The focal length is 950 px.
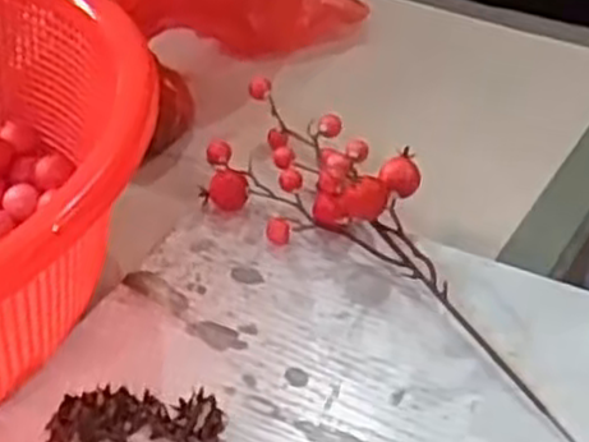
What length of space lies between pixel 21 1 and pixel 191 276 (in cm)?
18.3

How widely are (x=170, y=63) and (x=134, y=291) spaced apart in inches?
8.46

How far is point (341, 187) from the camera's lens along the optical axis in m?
0.510

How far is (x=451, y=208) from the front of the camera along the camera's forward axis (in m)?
0.712

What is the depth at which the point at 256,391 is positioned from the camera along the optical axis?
450 millimetres

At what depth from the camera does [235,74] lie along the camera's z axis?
2.221 ft

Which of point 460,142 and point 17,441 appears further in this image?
point 460,142

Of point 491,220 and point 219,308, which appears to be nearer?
point 219,308

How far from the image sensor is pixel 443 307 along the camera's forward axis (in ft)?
1.587

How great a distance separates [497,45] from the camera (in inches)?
27.64

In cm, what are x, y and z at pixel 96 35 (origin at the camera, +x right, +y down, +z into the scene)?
(-10.1, -9.5, 49.2)

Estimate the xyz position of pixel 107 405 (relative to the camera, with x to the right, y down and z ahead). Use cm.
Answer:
(-8.6, 8.5, 43.8)

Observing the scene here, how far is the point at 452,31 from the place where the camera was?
0.712 metres

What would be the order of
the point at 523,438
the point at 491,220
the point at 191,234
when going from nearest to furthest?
the point at 523,438
the point at 191,234
the point at 491,220

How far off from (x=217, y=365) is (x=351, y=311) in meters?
0.076

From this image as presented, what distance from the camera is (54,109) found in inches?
21.59

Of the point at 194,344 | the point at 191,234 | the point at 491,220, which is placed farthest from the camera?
the point at 491,220

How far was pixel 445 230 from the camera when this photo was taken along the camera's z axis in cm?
71.8

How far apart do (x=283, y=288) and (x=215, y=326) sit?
42mm

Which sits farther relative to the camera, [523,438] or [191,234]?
[191,234]

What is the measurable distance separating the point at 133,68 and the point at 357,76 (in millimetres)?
299

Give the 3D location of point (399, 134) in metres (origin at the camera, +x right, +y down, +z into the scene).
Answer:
(0.078, -0.064, 0.713)

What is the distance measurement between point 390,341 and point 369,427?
0.053m
